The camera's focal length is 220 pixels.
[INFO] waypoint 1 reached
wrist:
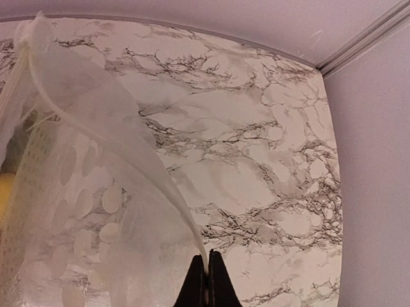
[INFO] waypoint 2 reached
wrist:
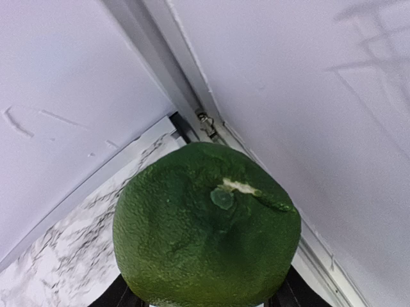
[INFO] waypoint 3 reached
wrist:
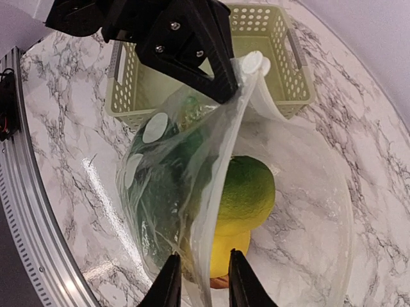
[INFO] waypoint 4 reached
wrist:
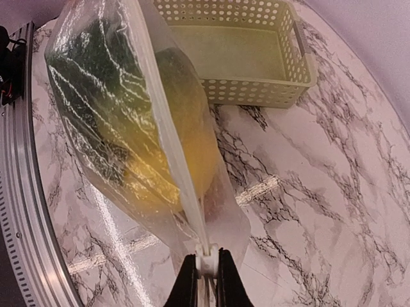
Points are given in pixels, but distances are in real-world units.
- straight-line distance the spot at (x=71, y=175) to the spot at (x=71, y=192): 29 millimetres
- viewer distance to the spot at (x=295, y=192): 308 millimetres
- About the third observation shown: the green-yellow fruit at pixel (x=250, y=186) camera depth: 162 millimetres
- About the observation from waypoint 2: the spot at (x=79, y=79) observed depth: 129 millimetres
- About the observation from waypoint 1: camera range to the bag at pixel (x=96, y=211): 268 millimetres
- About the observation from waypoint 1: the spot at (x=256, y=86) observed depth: 404 millimetres
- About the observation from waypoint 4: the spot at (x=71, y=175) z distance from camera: 320 millimetres
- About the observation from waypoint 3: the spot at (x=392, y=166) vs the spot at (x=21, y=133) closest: the spot at (x=392, y=166)
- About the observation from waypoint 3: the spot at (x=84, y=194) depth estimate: 338 millimetres
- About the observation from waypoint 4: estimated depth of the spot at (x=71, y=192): 312 millimetres
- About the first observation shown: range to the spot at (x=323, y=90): 477 millimetres
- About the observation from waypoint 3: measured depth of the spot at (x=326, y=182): 325 millimetres
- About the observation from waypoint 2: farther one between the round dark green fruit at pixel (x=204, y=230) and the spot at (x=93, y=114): the spot at (x=93, y=114)
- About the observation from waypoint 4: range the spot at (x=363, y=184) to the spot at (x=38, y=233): 565 millimetres
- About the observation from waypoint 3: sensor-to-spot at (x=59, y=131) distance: 371 millimetres
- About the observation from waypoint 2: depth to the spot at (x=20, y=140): 130 millimetres
